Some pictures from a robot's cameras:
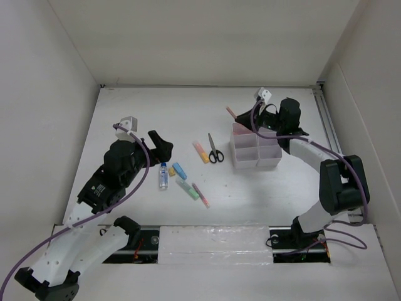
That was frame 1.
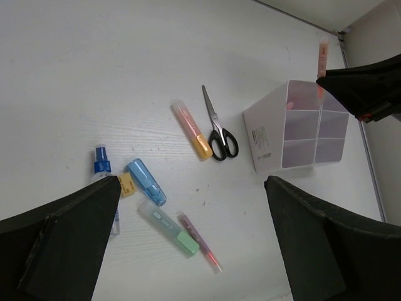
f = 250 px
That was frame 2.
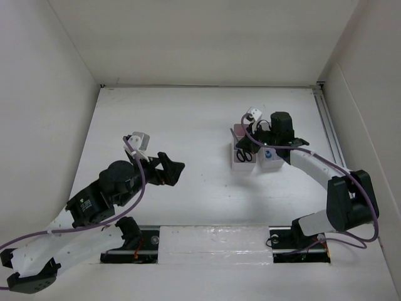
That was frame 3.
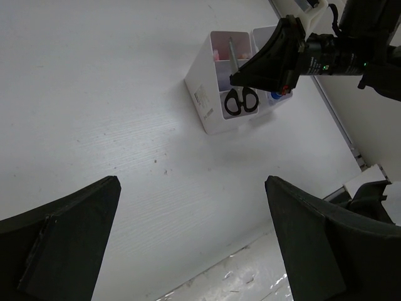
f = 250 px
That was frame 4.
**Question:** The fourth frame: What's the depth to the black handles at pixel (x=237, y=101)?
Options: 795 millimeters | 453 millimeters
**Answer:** 453 millimeters

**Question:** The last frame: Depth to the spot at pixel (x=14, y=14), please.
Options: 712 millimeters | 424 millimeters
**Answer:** 424 millimeters

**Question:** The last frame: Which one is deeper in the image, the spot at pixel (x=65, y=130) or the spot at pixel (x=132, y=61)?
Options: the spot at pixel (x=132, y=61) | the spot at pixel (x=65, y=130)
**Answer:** the spot at pixel (x=132, y=61)

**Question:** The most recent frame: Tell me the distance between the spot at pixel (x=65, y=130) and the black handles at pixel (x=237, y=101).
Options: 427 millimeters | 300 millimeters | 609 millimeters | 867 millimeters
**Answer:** 300 millimeters

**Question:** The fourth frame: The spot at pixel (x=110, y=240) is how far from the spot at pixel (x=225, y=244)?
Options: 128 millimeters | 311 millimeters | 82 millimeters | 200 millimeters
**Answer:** 200 millimeters

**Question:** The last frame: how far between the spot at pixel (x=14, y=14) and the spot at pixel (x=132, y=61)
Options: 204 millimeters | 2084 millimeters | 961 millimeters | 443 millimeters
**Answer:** 204 millimeters

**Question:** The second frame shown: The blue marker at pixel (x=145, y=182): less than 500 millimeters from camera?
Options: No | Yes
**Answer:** Yes

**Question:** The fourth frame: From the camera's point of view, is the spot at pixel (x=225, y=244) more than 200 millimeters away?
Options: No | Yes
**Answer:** Yes

